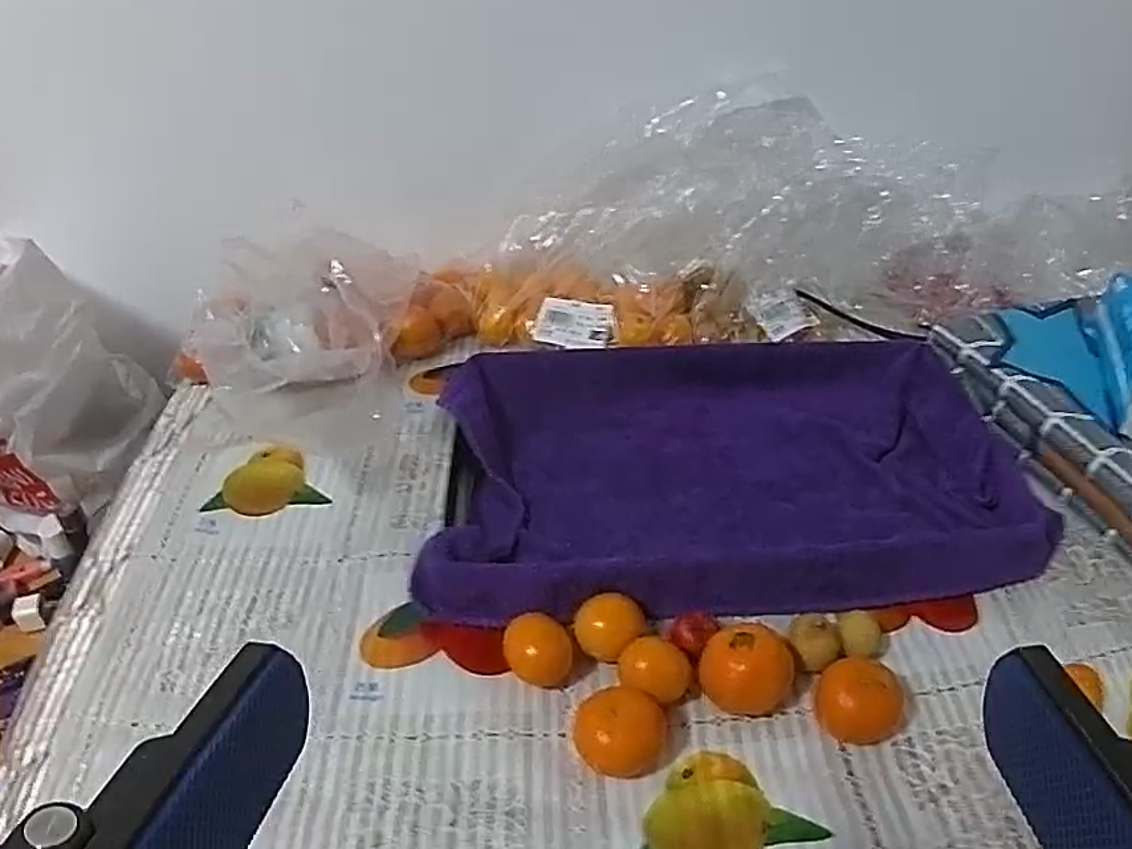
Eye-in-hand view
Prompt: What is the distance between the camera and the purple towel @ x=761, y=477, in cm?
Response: Around 49.8 centimeters.

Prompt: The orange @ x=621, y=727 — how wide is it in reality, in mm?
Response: Around 41 millimeters.

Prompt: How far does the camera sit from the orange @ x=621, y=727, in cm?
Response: Around 32.4 centimeters.

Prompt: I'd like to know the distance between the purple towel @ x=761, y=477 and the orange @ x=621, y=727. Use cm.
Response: Around 21.3 centimeters.

